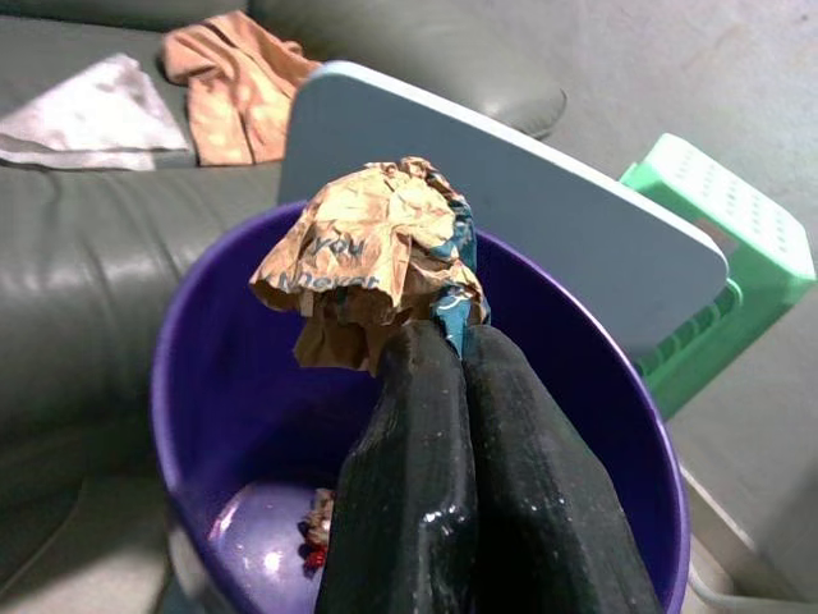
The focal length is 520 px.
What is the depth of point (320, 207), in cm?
13.2
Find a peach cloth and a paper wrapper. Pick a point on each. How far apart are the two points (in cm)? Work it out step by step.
Peach cloth: at (243, 73), depth ≈ 66.5 cm
Paper wrapper: at (376, 256), depth ≈ 11.0 cm
Gap across the image ≈ 35.8 cm
Depth gap = 66.5 - 11.0 = 55.5 cm
Total distance = √(gap across the image² + depth gap²) = √(35.8² + 55.5²) = 66.0 cm
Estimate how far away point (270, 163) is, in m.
0.617
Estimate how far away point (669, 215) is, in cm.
41.5
